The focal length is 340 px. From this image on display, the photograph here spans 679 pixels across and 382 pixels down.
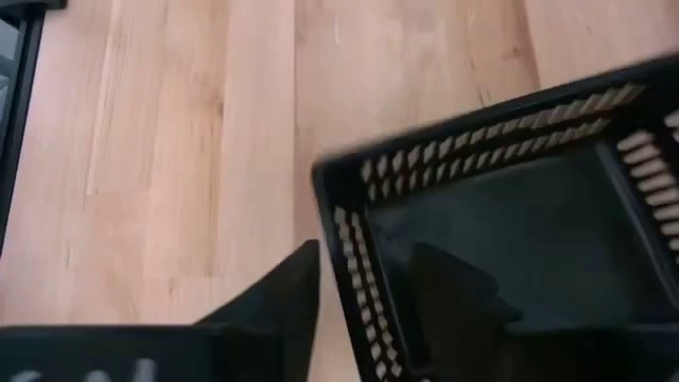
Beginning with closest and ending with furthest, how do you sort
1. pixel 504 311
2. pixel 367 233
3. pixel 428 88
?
pixel 504 311 → pixel 367 233 → pixel 428 88

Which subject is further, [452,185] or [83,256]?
[83,256]

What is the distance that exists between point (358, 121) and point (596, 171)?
0.401 feet

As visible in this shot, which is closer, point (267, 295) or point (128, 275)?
point (267, 295)

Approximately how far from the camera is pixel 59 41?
0.250 m

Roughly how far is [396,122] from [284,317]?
0.503 ft

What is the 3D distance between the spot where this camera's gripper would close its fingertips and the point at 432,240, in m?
0.070

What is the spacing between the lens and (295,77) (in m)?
0.211

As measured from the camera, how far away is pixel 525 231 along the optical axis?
164mm

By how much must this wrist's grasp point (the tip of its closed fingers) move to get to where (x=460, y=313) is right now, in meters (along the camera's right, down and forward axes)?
(0.016, 0.007, -0.035)

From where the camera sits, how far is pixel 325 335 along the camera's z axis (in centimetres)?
17.7

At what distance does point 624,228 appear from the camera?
159 mm

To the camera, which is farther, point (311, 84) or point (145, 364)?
point (311, 84)

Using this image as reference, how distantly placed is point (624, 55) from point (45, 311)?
0.359 metres

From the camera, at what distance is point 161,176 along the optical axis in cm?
21.2

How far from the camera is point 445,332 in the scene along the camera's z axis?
0.082 m

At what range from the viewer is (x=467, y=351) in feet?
0.235

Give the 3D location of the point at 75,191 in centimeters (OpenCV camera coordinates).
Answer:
(-17.0, -0.1, 22.0)

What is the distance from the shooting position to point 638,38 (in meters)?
0.182

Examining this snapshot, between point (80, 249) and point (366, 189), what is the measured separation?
0.184m

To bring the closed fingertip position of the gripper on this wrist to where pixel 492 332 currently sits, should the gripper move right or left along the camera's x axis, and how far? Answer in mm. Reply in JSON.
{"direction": "right", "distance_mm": 17}

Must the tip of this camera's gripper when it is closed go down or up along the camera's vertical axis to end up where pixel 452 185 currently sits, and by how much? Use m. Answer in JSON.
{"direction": "up", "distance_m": 0.022}

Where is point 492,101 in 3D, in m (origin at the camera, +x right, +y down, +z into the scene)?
(0.084, -0.050, 0.188)

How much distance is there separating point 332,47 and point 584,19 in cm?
14.1

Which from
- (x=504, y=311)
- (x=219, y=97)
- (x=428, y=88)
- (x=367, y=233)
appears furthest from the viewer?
(x=219, y=97)

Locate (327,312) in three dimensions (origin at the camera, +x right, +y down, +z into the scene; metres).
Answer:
(-0.006, 0.062, 0.179)

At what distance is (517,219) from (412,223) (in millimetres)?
50
